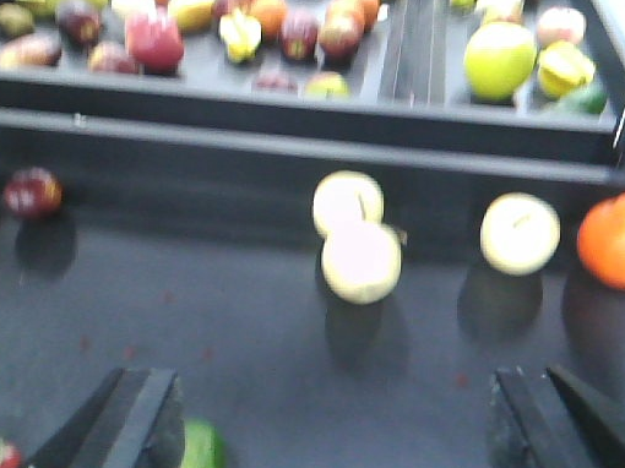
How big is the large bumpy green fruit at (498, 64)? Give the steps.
True size ≈ 11.6 cm
Edges: (494, 99), (504, 23)
Apparent size = √((504 - 494)² + (99 - 23)²) = 77 px
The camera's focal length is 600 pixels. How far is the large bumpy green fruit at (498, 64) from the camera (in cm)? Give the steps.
Distance from the camera = focal length × true size / apparent size = 600 × 11.6 / 77 = 90.4 cm
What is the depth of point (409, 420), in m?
0.536
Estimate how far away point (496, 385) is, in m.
0.114
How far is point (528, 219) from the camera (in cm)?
63.4
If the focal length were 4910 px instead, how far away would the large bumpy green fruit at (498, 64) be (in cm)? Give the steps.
Distance from the camera = focal length × true size / apparent size = 4910 × 11.6 / 77 = 739.7 cm
